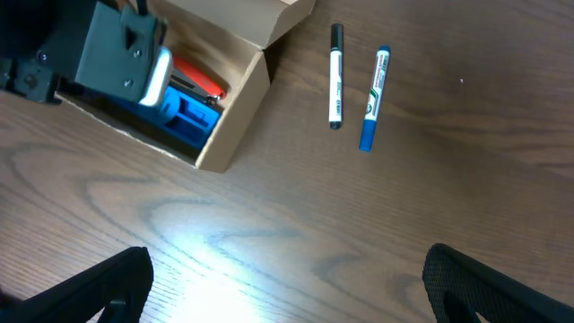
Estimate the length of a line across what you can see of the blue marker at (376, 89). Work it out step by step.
Physical size ≈ 13.9 cm
Edge pixels: (365, 151), (385, 46)
Size in the image = √((385 - 365)² + (151 - 46)²) = 107 px
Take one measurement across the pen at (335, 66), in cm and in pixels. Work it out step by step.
Physical size ≈ 14.3 cm
Edge pixels: (335, 23), (335, 128)
Size in the image = 128 - 23 = 105 px
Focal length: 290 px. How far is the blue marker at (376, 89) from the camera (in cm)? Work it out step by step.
Depth = focal length · physical size / size in the image = 290 · 13.9 / 107 = 37.7 cm
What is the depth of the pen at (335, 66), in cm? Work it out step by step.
Depth = focal length · physical size / size in the image = 290 · 14.3 / 105 = 39.5 cm
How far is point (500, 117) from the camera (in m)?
0.371
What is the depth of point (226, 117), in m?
0.282
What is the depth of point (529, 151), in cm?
36.5
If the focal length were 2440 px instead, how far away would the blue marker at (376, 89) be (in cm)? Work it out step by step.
Depth = focal length · physical size / size in the image = 2440 · 13.9 / 107 = 317.0 cm
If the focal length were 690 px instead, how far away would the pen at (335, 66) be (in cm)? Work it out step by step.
Depth = focal length · physical size / size in the image = 690 · 14.3 / 105 = 94.0 cm
